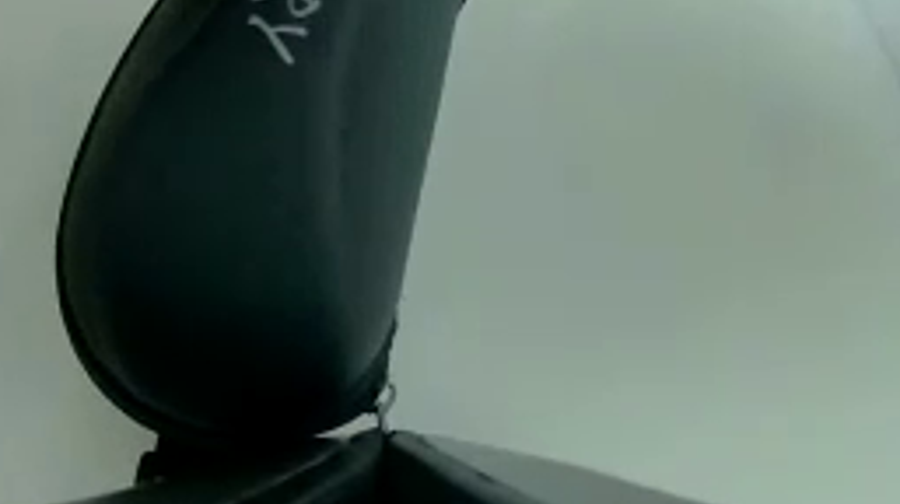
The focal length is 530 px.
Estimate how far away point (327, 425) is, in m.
0.104
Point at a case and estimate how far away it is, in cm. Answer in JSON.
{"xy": [257, 173], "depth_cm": 9.9}
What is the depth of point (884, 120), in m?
0.274
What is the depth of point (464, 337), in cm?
14.6
